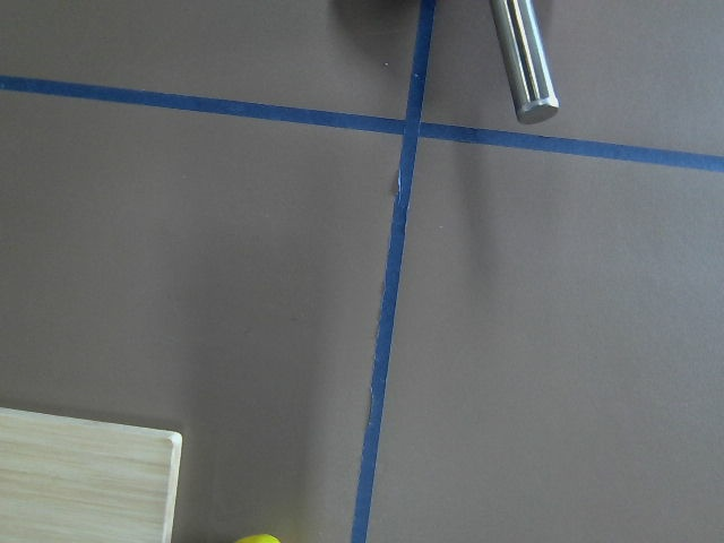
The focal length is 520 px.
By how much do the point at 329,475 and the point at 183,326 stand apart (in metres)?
0.143

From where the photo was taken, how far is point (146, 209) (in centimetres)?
36.5

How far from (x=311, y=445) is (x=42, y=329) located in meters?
0.205

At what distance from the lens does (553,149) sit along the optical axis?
0.357 metres

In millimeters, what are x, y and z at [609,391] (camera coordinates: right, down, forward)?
(166, 83, 353)

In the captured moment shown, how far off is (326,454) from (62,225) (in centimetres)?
24.3

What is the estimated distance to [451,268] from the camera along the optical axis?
0.358m

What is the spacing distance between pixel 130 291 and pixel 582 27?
36.1 cm

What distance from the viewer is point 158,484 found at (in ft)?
1.151

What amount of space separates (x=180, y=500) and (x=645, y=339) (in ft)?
1.100

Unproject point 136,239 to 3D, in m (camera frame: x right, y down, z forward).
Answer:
(-0.158, -0.021, 0.365)

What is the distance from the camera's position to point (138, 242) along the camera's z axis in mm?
364

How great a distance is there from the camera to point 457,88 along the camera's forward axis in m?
0.360

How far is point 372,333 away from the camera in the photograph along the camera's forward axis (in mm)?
358

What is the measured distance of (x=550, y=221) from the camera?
0.356 m

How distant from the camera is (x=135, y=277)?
36.4cm

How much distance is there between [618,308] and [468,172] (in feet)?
0.448

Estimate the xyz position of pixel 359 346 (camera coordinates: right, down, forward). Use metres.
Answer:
(-0.003, 0.053, 0.358)
